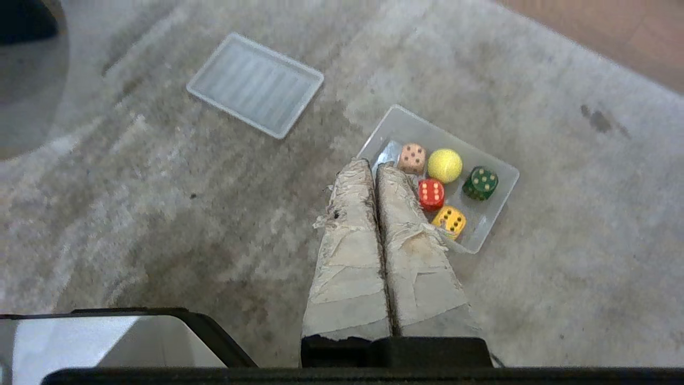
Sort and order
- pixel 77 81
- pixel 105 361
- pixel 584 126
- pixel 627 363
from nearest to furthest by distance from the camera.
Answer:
1. pixel 105 361
2. pixel 627 363
3. pixel 584 126
4. pixel 77 81

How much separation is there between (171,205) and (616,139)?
0.913 m

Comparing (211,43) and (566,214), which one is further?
(211,43)

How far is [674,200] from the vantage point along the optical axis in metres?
0.647

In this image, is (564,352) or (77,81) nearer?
(564,352)

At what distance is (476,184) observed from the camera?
61.6cm

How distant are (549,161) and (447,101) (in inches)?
9.33

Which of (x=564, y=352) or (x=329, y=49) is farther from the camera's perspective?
(x=329, y=49)

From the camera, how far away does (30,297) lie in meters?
0.656

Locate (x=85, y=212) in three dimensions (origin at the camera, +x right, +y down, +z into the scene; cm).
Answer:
(-52.4, 3.6, 70.3)

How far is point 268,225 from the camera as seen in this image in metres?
0.670

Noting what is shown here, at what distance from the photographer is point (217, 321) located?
62.1 centimetres

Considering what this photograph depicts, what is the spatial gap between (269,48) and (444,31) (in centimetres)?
40.8

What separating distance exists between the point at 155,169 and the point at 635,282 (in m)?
0.949

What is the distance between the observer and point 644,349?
0.574 metres

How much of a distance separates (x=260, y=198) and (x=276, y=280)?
16.5 centimetres

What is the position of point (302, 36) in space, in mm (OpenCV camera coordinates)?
(-92, -372, 806)

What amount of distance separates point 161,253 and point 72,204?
0.232 m

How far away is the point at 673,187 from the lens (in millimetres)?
654

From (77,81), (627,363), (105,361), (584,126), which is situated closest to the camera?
(105,361)

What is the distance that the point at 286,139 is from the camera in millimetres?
724

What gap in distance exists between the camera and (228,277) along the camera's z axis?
0.644 meters

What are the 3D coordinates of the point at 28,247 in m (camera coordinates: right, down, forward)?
(-0.628, 0.105, 0.687)
